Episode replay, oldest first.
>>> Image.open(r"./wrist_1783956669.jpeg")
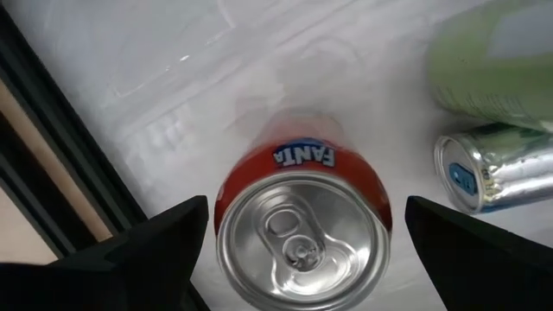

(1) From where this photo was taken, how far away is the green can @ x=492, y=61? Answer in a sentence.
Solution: The image puts the green can @ x=492, y=61 at a depth of 12cm.
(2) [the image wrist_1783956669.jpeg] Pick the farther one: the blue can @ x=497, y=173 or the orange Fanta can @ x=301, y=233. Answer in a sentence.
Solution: Of the blue can @ x=497, y=173 and the orange Fanta can @ x=301, y=233, the one with the larger depth is the blue can.
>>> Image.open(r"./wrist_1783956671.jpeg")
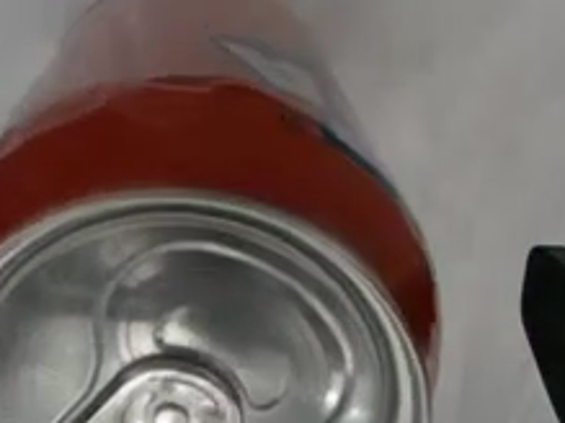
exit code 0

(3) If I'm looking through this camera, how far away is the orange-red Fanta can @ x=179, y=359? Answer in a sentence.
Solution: From the viewpoint of this photo, the orange-red Fanta can @ x=179, y=359 is 9cm away.
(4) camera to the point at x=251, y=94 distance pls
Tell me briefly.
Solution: The depth of the point at x=251, y=94 is 10cm.
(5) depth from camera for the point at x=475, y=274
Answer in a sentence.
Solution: The estimated depth of the point at x=475, y=274 from the camera is 23cm.
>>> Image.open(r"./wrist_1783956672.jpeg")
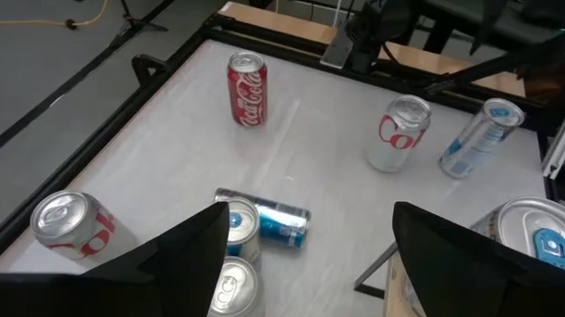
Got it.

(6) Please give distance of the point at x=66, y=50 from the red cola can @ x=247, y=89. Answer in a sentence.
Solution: A straight line from the point at x=66, y=50 to the red cola can @ x=247, y=89 would be 217cm long.
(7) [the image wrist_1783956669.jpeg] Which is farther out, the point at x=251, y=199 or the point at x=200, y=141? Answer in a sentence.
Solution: Ranking the point at x=251, y=199 and the point at x=200, y=141 by depth, the farther comes out as the point at x=200, y=141.
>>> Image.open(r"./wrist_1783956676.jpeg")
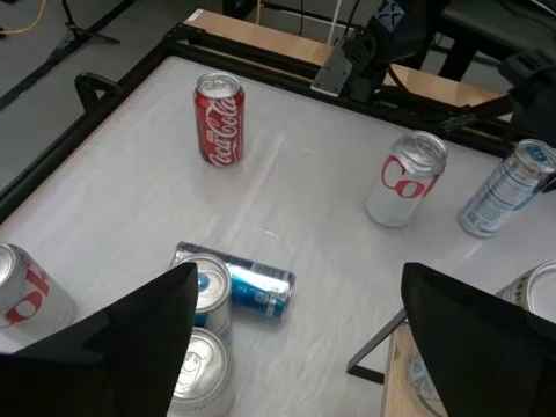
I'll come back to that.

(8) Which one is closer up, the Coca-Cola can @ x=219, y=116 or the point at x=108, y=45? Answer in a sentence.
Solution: From the camera's viewpoint, the closer of the Coca-Cola can @ x=219, y=116 and the point at x=108, y=45 is the Coca-Cola can @ x=219, y=116.
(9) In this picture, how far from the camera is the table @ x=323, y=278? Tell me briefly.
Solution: The range from the camera to the table @ x=323, y=278 is 46cm.
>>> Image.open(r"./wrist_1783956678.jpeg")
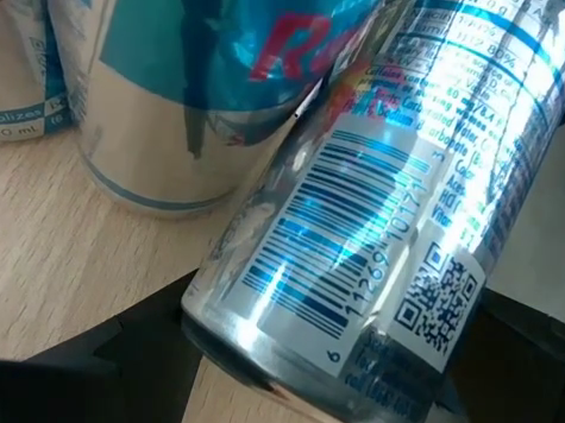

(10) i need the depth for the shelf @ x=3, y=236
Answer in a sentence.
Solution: Judging by eye, the shelf @ x=3, y=236 is 12cm from the camera.
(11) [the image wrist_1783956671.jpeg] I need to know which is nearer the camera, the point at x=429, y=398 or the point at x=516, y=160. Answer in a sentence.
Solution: Depth-wise, of the point at x=429, y=398 and the point at x=516, y=160, the nearer is the point at x=429, y=398.
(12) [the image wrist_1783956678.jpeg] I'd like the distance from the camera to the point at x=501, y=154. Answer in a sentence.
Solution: Relative to the camera, the point at x=501, y=154 sits at a depth of 8cm.
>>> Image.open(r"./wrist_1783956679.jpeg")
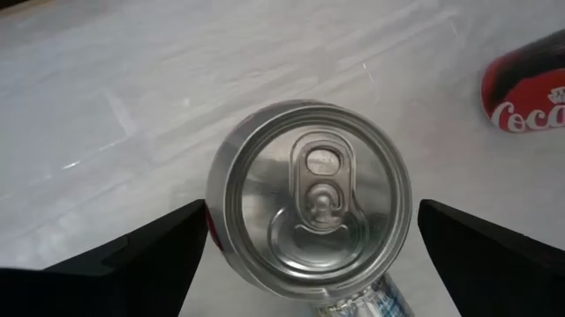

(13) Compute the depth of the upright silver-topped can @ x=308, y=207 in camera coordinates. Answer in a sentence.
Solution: The range from the camera to the upright silver-topped can @ x=308, y=207 is 9cm.
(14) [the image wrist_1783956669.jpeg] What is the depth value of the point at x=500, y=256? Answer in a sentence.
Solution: The distance from the camera to the point at x=500, y=256 is 6cm.
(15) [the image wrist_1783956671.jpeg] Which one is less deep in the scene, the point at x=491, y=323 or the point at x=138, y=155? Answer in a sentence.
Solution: Between the point at x=491, y=323 and the point at x=138, y=155, the one that comes first in depth is the point at x=138, y=155.
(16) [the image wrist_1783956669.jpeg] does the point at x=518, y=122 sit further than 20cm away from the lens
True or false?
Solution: False
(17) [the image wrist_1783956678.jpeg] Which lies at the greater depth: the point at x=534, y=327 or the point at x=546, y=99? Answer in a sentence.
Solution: Looking at the point at x=534, y=327 and the point at x=546, y=99, the one further back is the point at x=546, y=99.
